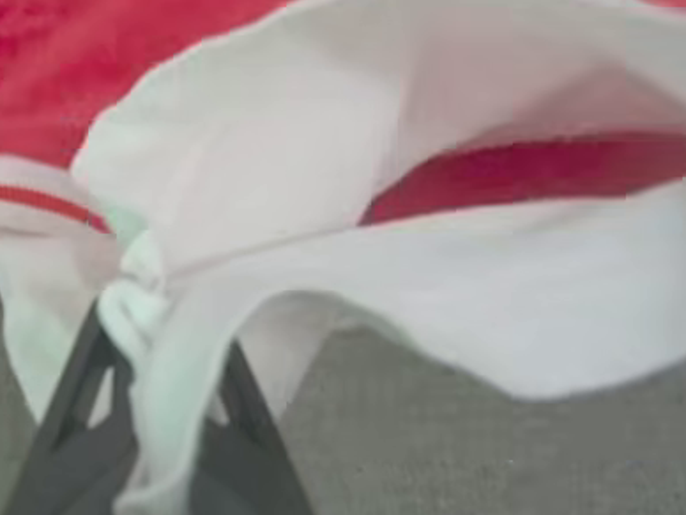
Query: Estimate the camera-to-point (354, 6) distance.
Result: Around 106 mm.
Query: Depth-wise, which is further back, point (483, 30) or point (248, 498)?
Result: Point (483, 30).
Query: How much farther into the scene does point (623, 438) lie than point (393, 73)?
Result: Around 91 mm.
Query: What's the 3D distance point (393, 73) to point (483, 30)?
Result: Around 12 mm.
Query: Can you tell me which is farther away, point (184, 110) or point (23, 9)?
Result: Point (23, 9).
